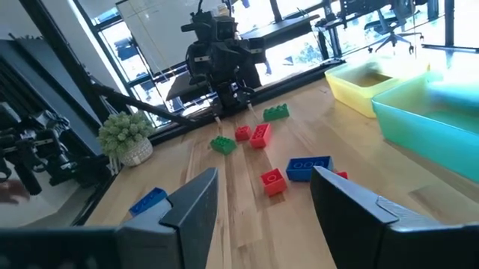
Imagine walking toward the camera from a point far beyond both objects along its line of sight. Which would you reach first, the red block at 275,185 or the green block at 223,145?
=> the green block
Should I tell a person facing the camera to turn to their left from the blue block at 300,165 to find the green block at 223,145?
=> no
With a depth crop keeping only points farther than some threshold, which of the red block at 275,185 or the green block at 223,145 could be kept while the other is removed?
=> the green block
